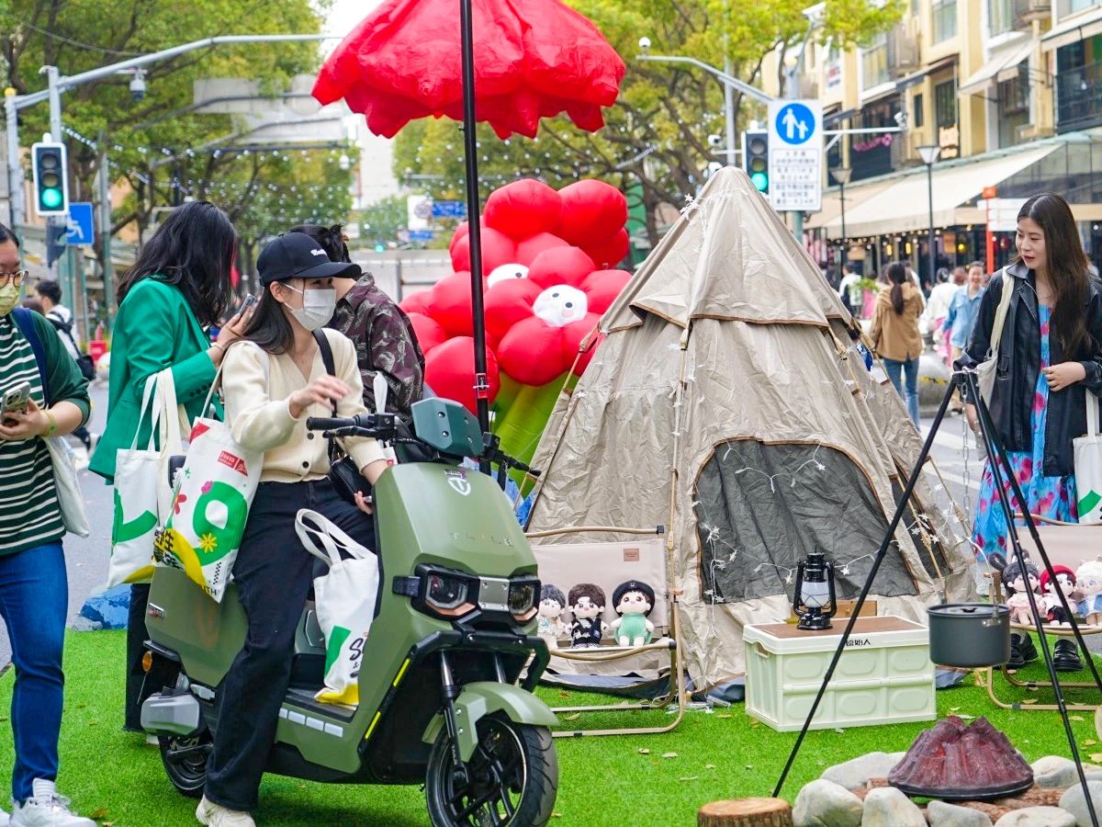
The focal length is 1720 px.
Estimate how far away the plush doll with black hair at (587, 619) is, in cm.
716.4
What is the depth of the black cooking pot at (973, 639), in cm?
523.0
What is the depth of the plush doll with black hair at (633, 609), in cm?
719.5
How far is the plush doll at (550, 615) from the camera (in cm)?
709.8
